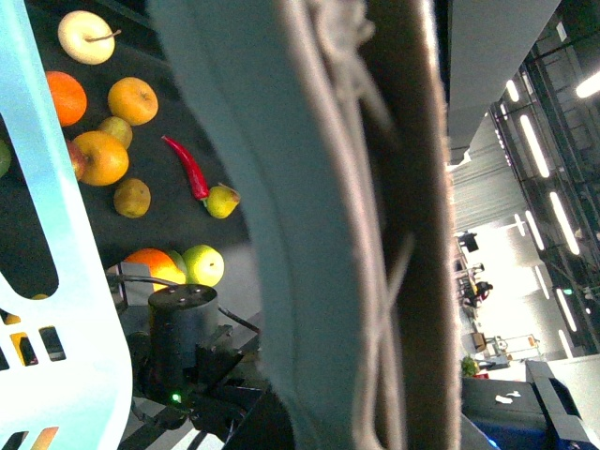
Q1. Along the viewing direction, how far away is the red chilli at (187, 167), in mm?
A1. 748 millimetres

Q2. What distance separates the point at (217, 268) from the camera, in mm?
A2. 672 millimetres

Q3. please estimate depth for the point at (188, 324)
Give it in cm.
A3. 29.7 centimetres

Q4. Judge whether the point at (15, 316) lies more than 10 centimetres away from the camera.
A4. yes

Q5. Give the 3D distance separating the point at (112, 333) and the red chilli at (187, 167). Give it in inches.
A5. 22.8 inches

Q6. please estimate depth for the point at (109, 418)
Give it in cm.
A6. 20.2 centimetres

